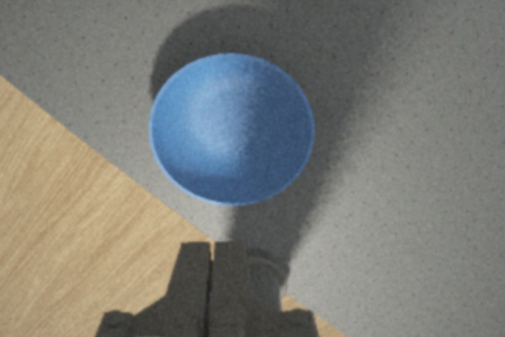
[INFO] the bowl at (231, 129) along-axis distance ahead of gripper: 12.1 in
